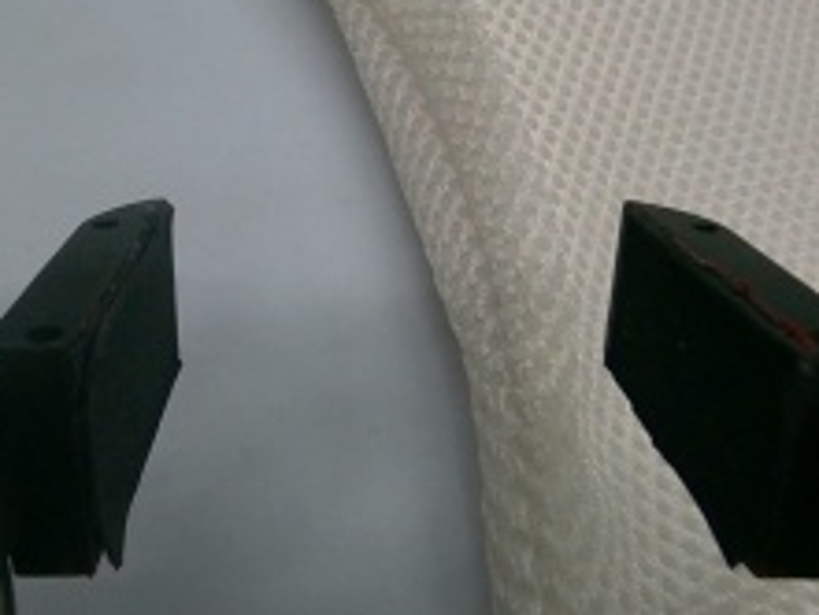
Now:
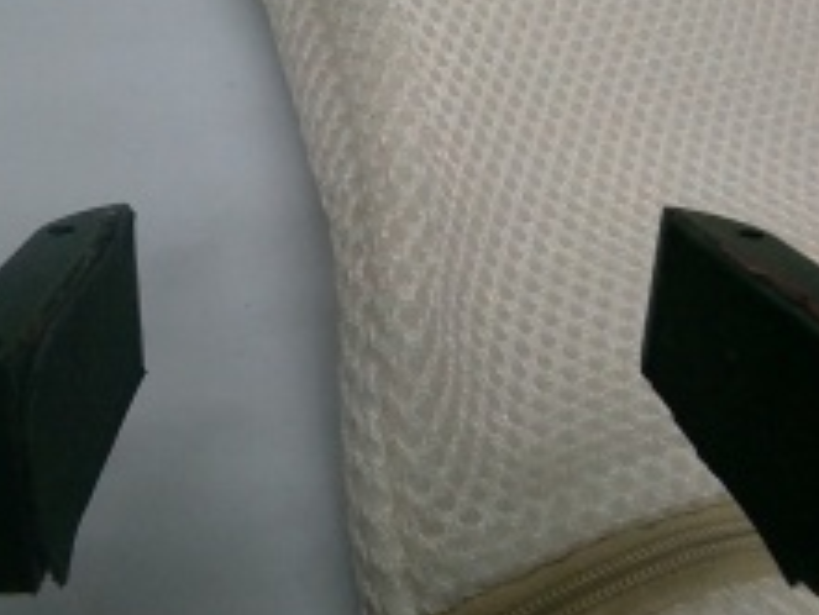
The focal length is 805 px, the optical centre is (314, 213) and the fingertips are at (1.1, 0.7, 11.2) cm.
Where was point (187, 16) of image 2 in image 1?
[305, 133]
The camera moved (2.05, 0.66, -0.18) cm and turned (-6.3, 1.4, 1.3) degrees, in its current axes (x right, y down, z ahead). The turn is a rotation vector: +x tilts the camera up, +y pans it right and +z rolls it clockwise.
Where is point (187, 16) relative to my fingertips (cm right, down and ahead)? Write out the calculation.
Same point in image 1: (305, 133)
Lens distortion: small
Corrected for the turn = (305, 133) rotated by (6.3, -1.4, -1.3) degrees = (282, 43)
Shift in x = 282 - 187 = 95 px
Pixels from centre = 282 - 314 = -32 px
Depth = (focal length * move right - pixels from centre * move ahead) / shift = (805 * 2.05 - (-32) * (-0.18)) / 95 = (1650.25 - 5.76) / 95 = 1644.49 / 95 = 17.3 cm
Right of the camera = (x - centre x) * depth / focal length = (187 - 314) * 17.3 / 805 = -2.7 cm
Down from the camera = (y - centre y) * depth / focal length = (16 - 213) * 17.3 / 805 = -4.2 cm
Offset = (right, down, depth) - fingertips = (-2.7, -4.2, 17.3) - (1.1, 0.7, 11.2) = (-3.8, -4.9, 6.1) cm
Between the fingers? no
